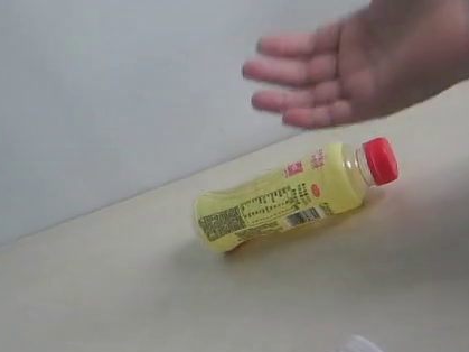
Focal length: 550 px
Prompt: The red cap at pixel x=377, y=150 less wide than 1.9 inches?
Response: yes

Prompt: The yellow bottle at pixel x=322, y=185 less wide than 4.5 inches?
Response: yes

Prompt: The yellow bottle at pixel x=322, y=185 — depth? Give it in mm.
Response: 495 millimeters

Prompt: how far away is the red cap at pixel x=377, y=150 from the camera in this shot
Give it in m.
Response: 0.493 meters

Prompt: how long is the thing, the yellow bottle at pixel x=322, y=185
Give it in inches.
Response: 7.9 inches

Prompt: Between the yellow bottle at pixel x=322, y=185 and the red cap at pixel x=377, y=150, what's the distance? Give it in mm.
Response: 57 millimeters

